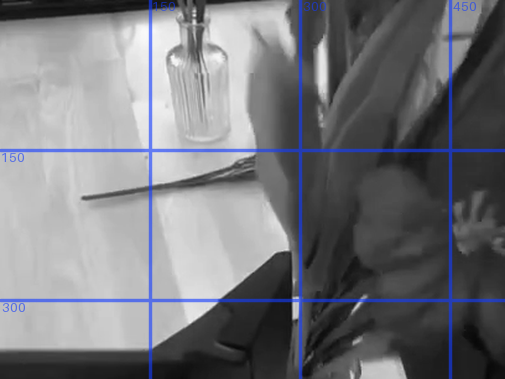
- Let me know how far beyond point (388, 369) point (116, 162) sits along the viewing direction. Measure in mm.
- Roughly 127 millimetres
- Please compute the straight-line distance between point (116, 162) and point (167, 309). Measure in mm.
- Roughly 170 millimetres
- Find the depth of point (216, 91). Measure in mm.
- Roughly 398 millimetres
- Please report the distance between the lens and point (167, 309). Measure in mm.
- Roughly 323 millimetres
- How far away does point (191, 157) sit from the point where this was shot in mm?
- Roughly 427 millimetres
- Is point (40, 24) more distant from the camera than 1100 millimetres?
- No
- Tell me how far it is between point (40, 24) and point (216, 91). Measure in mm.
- Roughly 326 millimetres
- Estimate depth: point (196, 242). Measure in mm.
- Roughly 363 millimetres
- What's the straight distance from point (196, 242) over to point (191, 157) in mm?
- Roughly 103 millimetres
